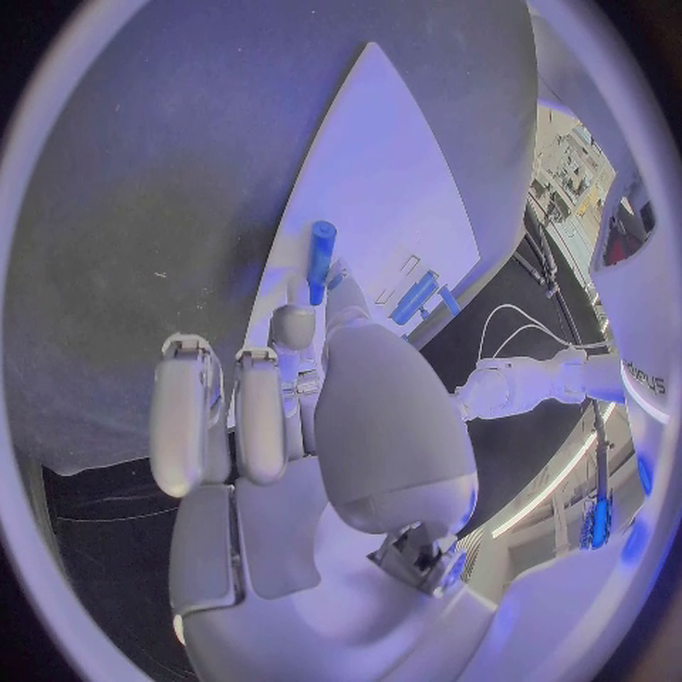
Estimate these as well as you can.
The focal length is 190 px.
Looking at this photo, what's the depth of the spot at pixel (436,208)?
About 14.0cm
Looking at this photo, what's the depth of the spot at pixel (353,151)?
About 7.9cm
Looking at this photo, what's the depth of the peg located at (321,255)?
About 10.5cm
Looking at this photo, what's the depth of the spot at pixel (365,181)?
About 9.6cm
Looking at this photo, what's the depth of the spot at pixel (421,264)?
About 17.1cm
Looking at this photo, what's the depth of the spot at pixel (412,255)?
About 16.2cm
